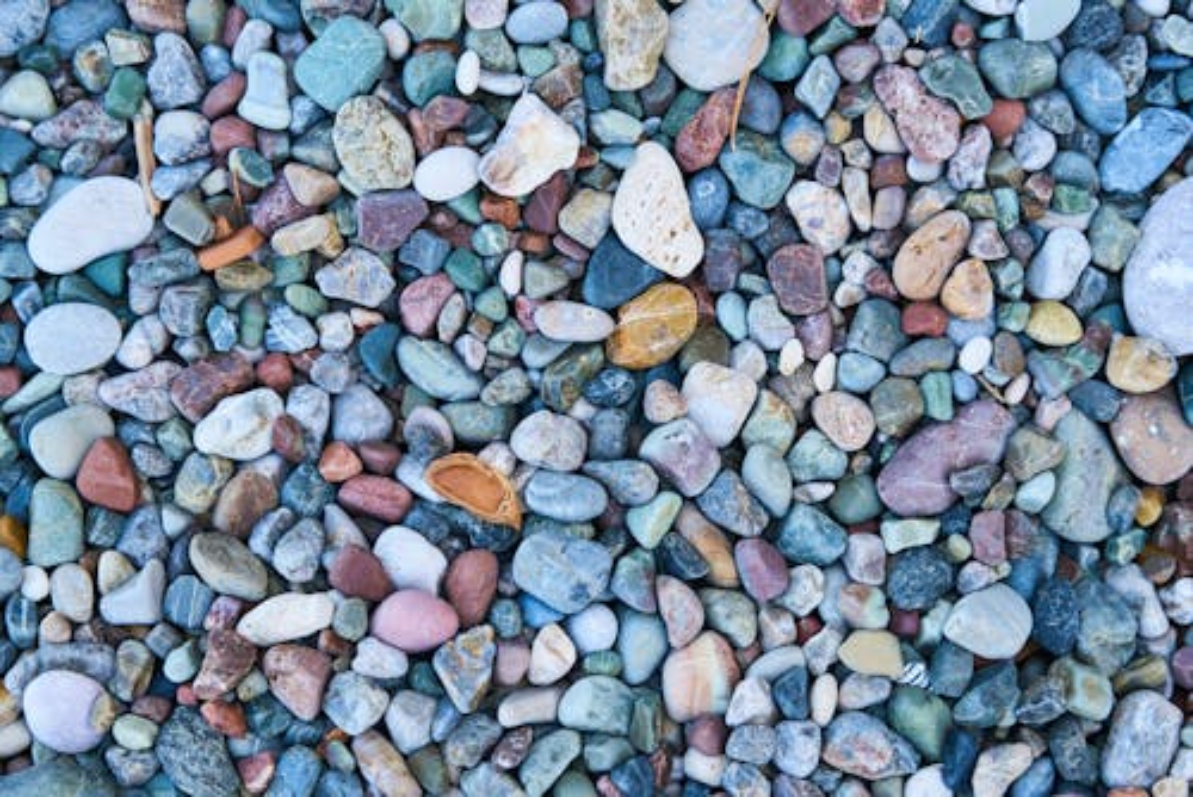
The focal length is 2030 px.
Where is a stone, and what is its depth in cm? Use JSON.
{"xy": [657, 213], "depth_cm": 76.3}
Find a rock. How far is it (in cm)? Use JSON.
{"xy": [941, 459], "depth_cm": 76.9}
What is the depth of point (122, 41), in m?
0.76
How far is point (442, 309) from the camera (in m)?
0.77
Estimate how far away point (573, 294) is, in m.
0.78
